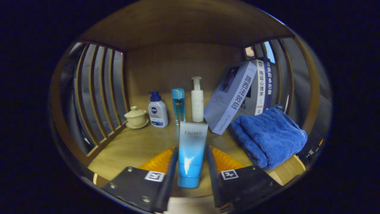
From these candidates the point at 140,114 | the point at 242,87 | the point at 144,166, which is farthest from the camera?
the point at 140,114

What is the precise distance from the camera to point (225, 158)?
0.332 ft

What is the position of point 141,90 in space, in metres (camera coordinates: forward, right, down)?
(0.321, -0.186, -0.087)

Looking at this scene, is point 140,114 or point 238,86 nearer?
point 238,86

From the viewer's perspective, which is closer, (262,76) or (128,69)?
(262,76)

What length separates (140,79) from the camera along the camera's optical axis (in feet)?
1.005

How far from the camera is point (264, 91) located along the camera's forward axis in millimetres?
204

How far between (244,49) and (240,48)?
21mm

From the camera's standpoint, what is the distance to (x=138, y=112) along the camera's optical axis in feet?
0.920

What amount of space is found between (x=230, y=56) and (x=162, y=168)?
0.426m

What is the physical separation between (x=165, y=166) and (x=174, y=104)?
0.212 m

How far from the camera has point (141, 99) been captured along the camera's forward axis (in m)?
0.331

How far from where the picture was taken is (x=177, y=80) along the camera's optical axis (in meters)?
0.323

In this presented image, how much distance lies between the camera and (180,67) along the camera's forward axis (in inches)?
12.13

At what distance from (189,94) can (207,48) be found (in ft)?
0.710

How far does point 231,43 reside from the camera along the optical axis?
28.2 centimetres

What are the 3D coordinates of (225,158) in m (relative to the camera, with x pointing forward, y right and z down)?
(0.101, 0.040, 0.066)

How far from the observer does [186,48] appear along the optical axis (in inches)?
11.15

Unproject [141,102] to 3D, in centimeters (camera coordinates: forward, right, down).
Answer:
(33.6, -19.1, -3.7)

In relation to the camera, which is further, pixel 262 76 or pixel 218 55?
pixel 218 55

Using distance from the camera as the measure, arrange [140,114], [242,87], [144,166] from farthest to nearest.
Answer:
[140,114] > [242,87] > [144,166]

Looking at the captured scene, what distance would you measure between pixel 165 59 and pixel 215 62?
18.5 cm

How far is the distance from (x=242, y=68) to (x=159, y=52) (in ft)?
0.938
